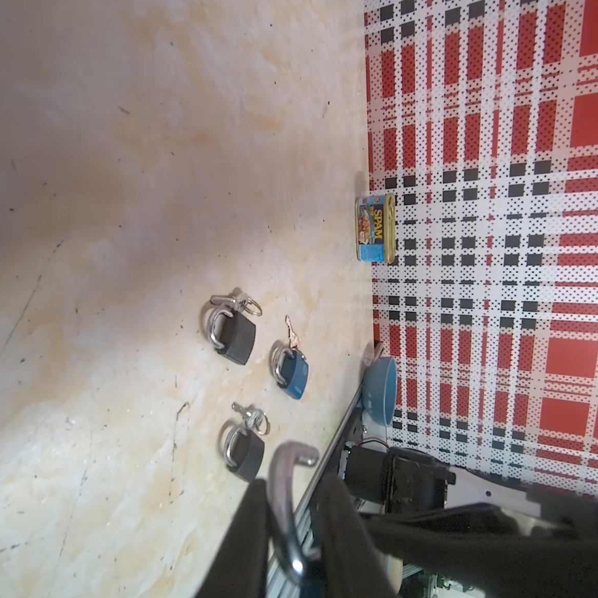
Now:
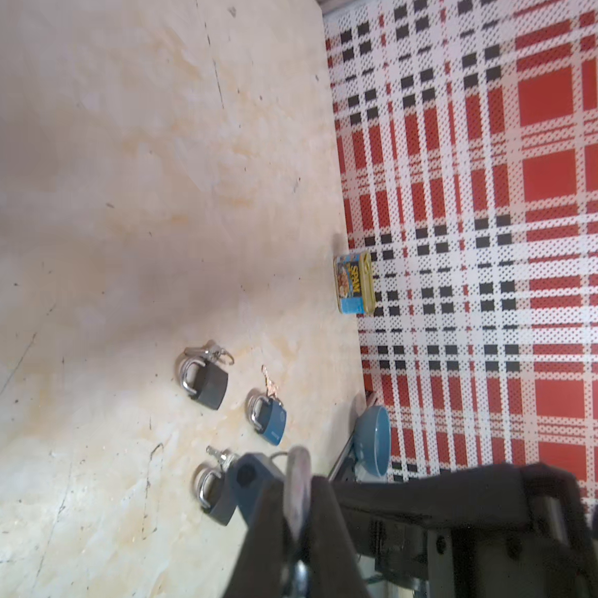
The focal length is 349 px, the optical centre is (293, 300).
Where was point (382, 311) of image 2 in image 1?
[397, 260]
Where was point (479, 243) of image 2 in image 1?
[512, 191]
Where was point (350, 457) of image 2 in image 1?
[358, 406]
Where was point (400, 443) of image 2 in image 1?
[403, 392]
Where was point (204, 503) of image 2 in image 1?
[230, 461]
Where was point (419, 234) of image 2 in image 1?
[446, 177]
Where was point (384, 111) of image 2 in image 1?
[422, 28]
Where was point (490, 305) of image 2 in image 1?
[514, 259]
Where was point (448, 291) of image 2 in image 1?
[471, 242]
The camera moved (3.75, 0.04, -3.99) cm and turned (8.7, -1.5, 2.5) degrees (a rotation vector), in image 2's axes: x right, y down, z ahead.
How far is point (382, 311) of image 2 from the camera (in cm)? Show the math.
Match in image 1: (397, 260)
Lens distortion: small
Without the rotation = (397, 260) rotated by (-8.7, 1.5, -2.5) degrees = (406, 308)
Shift in x = 406 - 382 = 24 px
Pixels from centre = 406 - 293 = 113 px
Depth = (focal length · move right - pixels from centre · move ahead) / shift = (349 · 3.75 - 113 · (-3.99)) / 24 = (1308.75 - (-450.87)) / 24 = 1759.62 / 24 = 73.3 cm
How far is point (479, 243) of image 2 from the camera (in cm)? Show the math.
Match in image 1: (512, 191)
Lens distortion: small, but non-square pixels can throw off triangulation
Depth ≈ 63.3 cm
